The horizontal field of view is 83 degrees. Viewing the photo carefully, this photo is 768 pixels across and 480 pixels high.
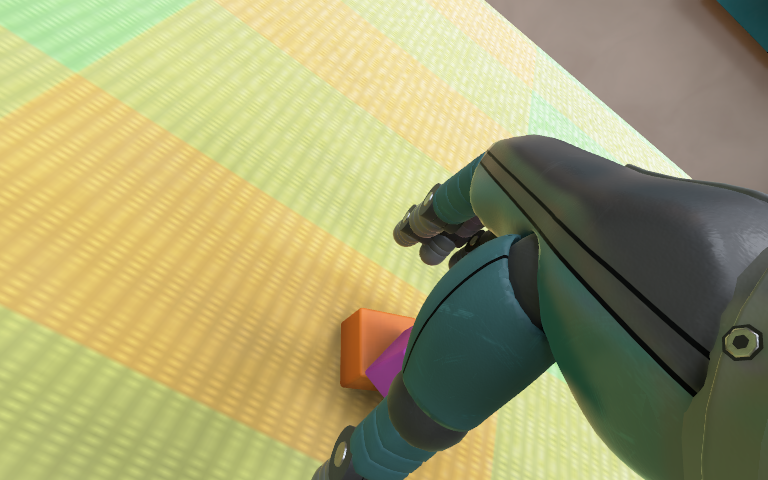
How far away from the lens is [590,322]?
6.5cm

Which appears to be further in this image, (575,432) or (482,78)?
(482,78)

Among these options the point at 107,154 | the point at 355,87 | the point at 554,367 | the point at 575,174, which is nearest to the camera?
the point at 575,174

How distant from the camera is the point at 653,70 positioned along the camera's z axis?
2769 millimetres

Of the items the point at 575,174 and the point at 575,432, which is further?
the point at 575,432

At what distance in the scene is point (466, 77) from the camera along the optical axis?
494mm

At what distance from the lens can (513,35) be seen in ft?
2.094

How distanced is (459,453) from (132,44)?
32.1cm

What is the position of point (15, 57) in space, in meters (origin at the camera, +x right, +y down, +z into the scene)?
(-0.195, -0.097, 0.231)

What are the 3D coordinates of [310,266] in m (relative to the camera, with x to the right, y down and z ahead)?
(-0.044, 0.016, 0.263)

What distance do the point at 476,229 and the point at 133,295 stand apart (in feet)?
0.537

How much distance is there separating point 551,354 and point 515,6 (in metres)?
3.131

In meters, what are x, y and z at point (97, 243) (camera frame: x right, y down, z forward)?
(-0.136, 0.002, 0.208)

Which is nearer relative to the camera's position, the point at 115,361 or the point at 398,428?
the point at 398,428

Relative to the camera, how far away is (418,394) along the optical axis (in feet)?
0.334

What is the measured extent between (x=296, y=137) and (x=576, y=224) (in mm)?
262

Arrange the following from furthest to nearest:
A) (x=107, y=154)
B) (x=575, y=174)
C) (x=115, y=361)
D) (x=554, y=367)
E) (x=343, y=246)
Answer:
(x=554, y=367) > (x=343, y=246) > (x=107, y=154) > (x=115, y=361) > (x=575, y=174)

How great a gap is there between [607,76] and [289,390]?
3.263 m

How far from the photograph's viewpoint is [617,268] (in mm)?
65

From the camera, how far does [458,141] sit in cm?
41.9

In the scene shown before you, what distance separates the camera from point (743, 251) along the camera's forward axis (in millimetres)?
56

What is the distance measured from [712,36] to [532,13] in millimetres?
1036

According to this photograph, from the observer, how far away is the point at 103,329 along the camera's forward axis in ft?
0.630
